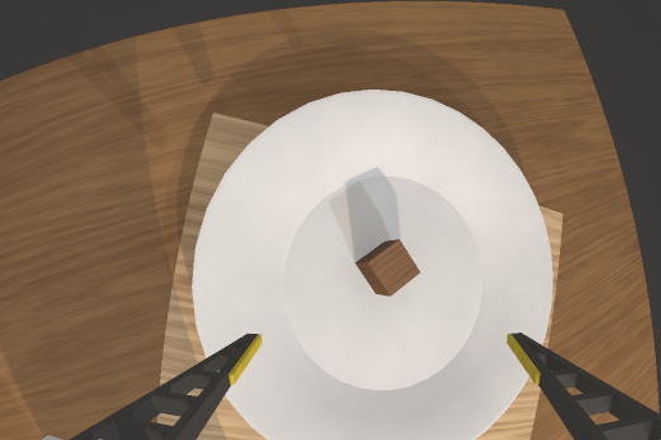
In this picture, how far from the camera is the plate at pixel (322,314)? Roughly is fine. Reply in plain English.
Along the camera's viewing axis, the plate is 21 cm out.
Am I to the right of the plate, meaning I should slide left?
Yes.
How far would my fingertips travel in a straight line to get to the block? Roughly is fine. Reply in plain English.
The separation between the fingertips and the block measures 6 cm.
